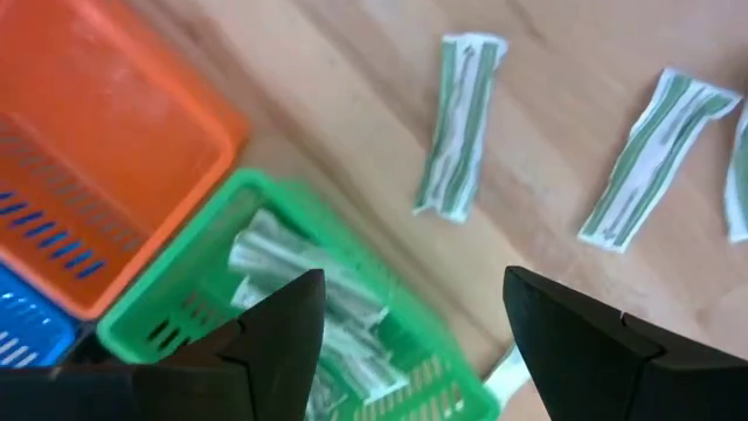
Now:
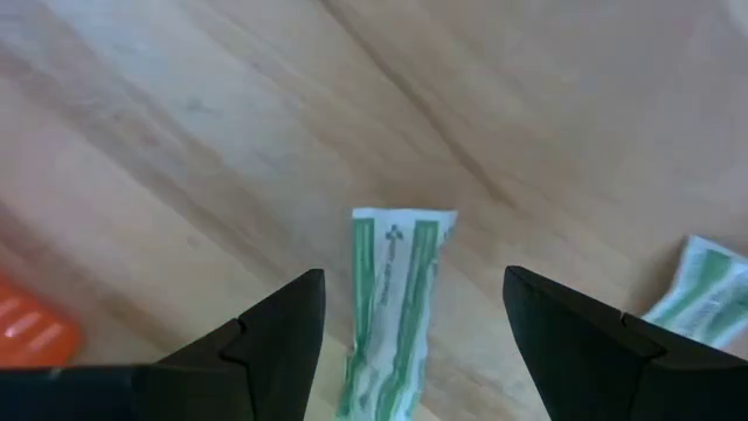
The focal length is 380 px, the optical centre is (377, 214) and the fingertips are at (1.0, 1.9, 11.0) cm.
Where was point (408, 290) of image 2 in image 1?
[473, 97]
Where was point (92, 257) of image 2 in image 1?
[269, 75]
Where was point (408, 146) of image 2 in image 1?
out of view
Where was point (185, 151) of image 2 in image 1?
out of view
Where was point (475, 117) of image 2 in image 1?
out of view
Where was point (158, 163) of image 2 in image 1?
[317, 4]
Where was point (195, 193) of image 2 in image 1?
[339, 24]
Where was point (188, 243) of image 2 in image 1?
[329, 64]
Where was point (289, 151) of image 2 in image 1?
out of view
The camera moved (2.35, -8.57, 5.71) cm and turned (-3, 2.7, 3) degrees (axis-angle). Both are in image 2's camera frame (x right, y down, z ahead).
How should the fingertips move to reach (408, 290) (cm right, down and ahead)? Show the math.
Match in image 1: (473, 97)
Lens distortion: small
Without the rotation = (473, 97) rotated by (3, -2.7, -3) degrees = (449, 72)
Shift in y = 72 − 290 = -218 px
Pixels from centre = 72 − 214 = -142 px
Depth = (focal length × move down − pixels from centre × move ahead) ÷ shift = (380 × (-8.57) − (-142) × 5.71) ÷ (-218) = (-3256.6 − (-810.82)) ÷ (-218) = -2445.78 ÷ (-218) = 11.2 cm
Right of the camera = (x − centre x) × depth ÷ focal length = (408 − 377) × 11.2 ÷ 380 = 0.9 cm
Down from the camera = (y − centre y) × depth ÷ focal length = (290 − 214) × 11.2 ÷ 380 = 2.2 cm
Offset = (right, down, depth) − fingertips = (0.9, 2.2, 11.2) − (1.0, 1.9, 11.0) = (-0.1, 0.3, 0.2) cm
Between the fingers? yes
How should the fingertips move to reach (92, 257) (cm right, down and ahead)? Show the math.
Match in image 1: (269, 75)
Lens distortion: small
Without the rotation = (269, 75) rotated by (3, -2.7, -3) degrees = (239, 56)
Shift in y = 56 − 257 = -201 px
Pixels from centre = 56 − 214 = -158 px
Depth = (focal length × move down − pixels from centre × move ahead) ÷ shift = (380 × (-8.57) − (-158) × 5.71) ÷ (-201) = (-3256.6 − (-902.18)) ÷ (-201) = -2354.42 ÷ (-201) = 11.7 cm
Right of the camera = (x − centre x) × depth ÷ focal length = (92 − 377) × 11.7 ÷ 380 = -8.8 cm
Down from the camera = (y − centre y) × depth ÷ focal length = (257 − 214) × 11.7 ÷ 380 = 1.3 cm
Offset = (right, down, depth) − fingertips = (-8.8, 1.3, 11.7) − (1.0, 1.9, 11.0) = (-9.8, -0.6, 0.7) cm
Between the fingers? no
